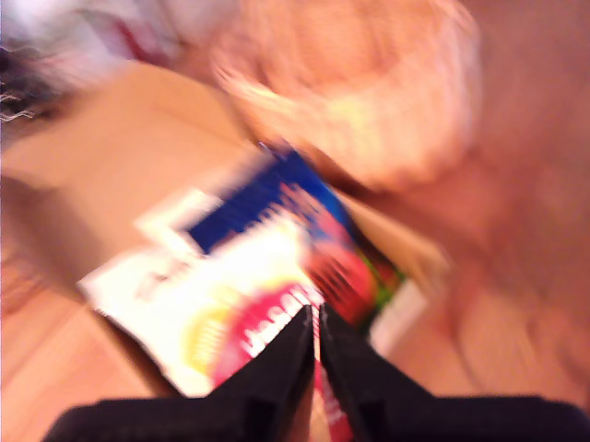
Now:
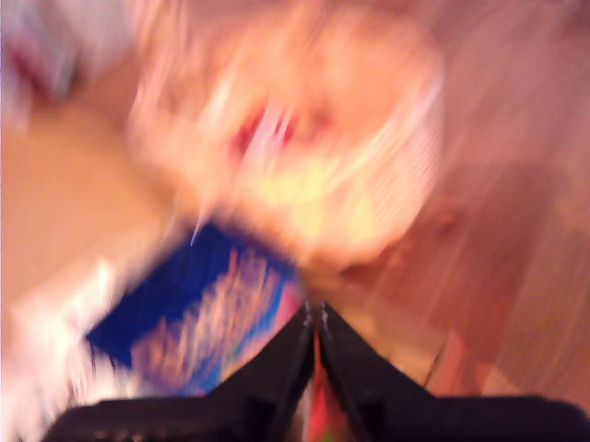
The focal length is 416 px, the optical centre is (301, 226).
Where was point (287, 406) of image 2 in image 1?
on the gripper
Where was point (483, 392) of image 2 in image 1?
[511, 294]
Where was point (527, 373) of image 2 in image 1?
[553, 282]
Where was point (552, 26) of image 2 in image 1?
out of view
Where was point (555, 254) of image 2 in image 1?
out of view
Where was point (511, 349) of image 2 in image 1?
[542, 264]
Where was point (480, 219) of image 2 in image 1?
[534, 160]
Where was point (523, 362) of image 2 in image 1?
[551, 274]
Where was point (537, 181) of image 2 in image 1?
out of view
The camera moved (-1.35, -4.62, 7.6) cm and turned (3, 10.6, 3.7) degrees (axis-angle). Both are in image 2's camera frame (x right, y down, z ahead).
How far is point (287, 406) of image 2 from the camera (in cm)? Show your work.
Same point in image 1: it moves with the camera, so can't triangulate
Depth: about 8.3 cm
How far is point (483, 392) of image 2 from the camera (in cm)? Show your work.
Same point in image 1: (511, 294)
Lens distortion: small
Corrected for the turn = (511, 294) rotated by (-3, -10.6, -3.7) degrees = (427, 300)
Shift in y = 300 - 392 = -92 px
Pixels from centre = 300 - 226 = 74 px
Depth = (focal length * move down - pixels from centre * move ahead) / shift = (416 * (-4.62) - 74 * 7.6) / (-92) = (-1921.92 - 562.4) / (-92) = -2484.32 / (-92) = 27.0 cm
